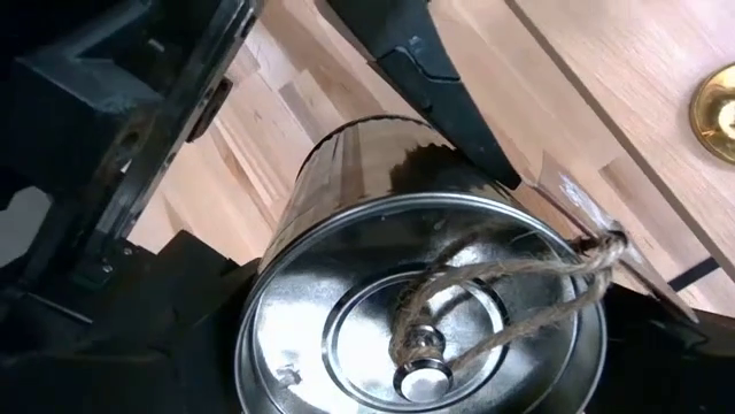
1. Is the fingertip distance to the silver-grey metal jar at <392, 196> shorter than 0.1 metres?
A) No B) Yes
B
